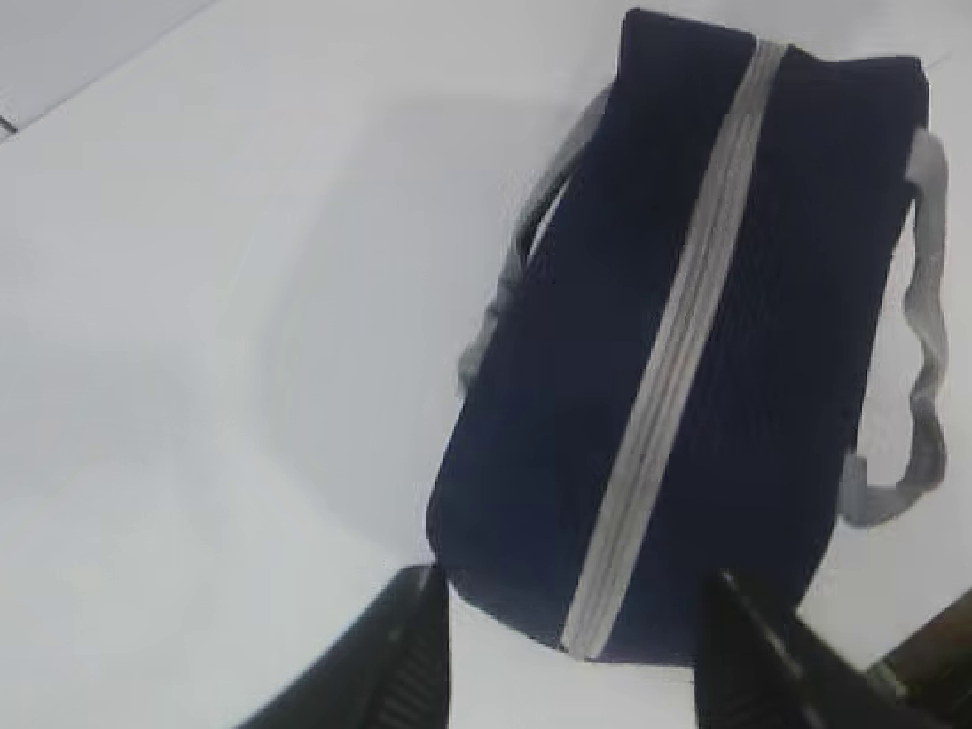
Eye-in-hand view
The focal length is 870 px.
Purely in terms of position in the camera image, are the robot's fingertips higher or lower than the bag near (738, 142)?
Lower.
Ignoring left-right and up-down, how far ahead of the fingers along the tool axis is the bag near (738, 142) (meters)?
0.188 meters.
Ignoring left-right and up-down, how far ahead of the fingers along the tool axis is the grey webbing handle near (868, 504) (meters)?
0.194 meters.
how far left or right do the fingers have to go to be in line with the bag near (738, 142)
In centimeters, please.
5.5 centimeters right.
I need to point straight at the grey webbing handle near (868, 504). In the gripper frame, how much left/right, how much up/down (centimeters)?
11.4 centimeters right, then 8.4 centimeters down.
